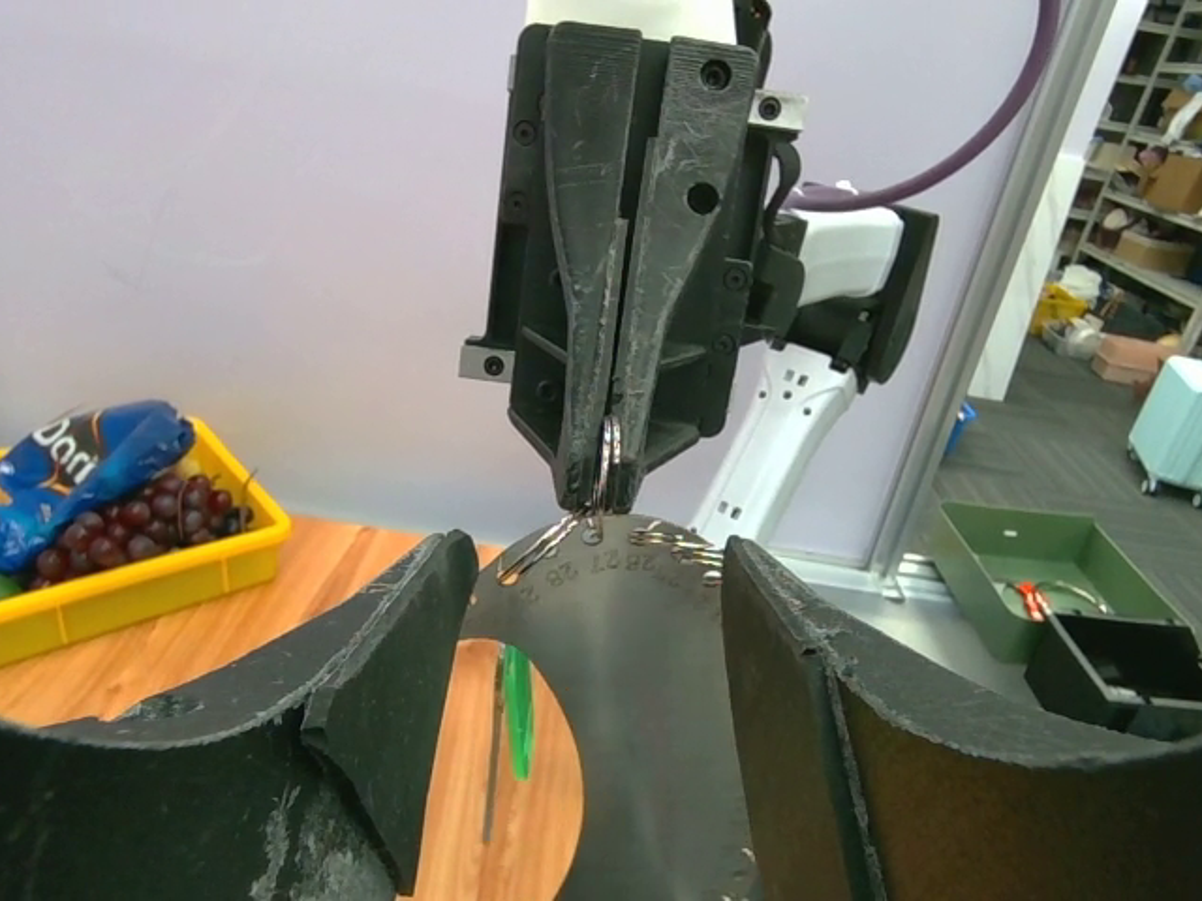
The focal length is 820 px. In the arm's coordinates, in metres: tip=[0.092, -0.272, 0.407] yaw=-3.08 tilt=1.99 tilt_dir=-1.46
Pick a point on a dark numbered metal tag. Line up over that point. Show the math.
Dark numbered metal tag: at (630, 639)
Going straight down, the gripper lands at: (587, 553)
Offset right in the image ≈ 0.010 m
Offset up in the image ≈ -0.007 m
Image right, in the arm's axes = (cos(yaw), sin(yaw)) = (cos(-3.08), sin(-3.08)) = (-0.998, -0.062)
Image up, in the arm's axes = (-sin(yaw), cos(yaw)) = (0.062, -0.998)
Move = offset right * image right + offset up * image up = 0.010 * (-0.998, -0.062) + (-0.007) * (0.062, -0.998) = (-0.010, 0.006) m
New position = tip + move = (0.092, -0.272) + (-0.010, 0.006) = (0.082, -0.266) m
Distance to move = sqrt((-0.010)^2 + 0.006^2) = 0.012 m
Lined up before moving (within 0.02 m)? 0.012 < 0.02, so yes
